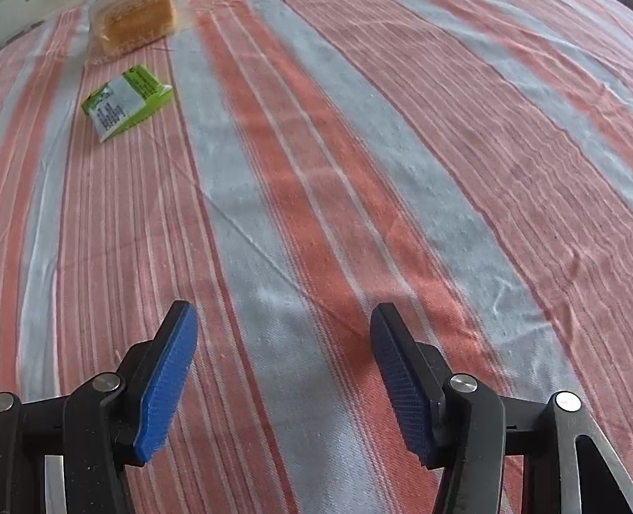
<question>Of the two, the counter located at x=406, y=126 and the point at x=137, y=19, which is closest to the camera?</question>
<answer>the counter located at x=406, y=126</answer>
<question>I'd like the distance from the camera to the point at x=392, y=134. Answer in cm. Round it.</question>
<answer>~18 cm</answer>
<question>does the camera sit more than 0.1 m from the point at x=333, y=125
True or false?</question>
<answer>true</answer>
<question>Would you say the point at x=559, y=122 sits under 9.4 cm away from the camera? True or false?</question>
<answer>false</answer>
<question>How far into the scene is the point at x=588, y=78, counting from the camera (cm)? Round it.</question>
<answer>~19 cm</answer>
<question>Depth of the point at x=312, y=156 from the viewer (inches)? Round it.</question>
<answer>~7 in</answer>
